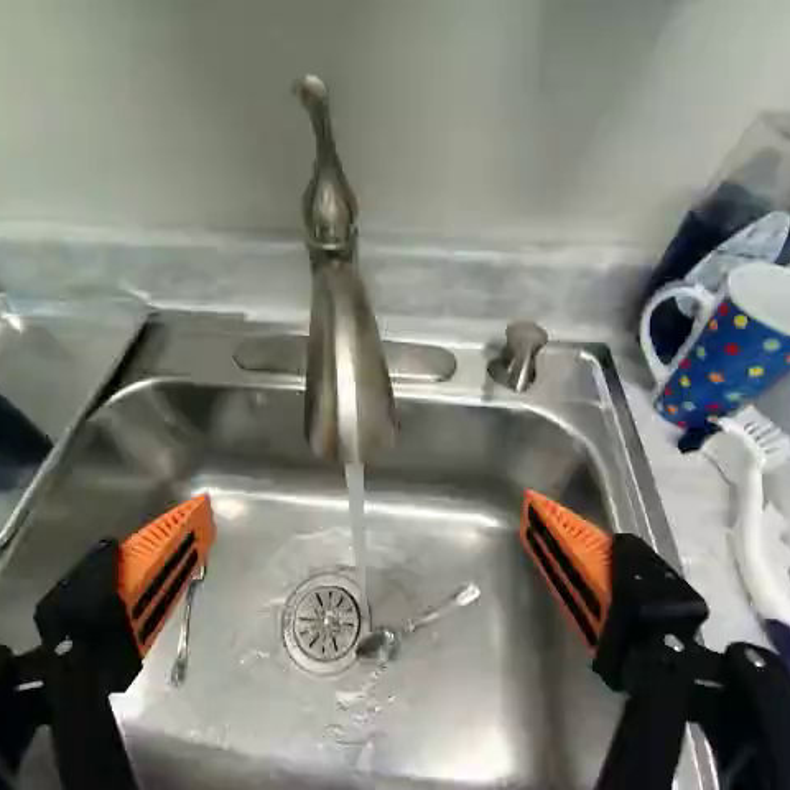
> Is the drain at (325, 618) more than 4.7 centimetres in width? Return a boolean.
true
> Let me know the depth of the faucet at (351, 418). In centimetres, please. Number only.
19.4
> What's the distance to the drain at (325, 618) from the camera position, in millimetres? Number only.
501
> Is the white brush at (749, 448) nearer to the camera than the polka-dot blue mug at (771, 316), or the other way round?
polka-dot blue mug
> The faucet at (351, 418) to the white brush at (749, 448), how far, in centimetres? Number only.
37.3
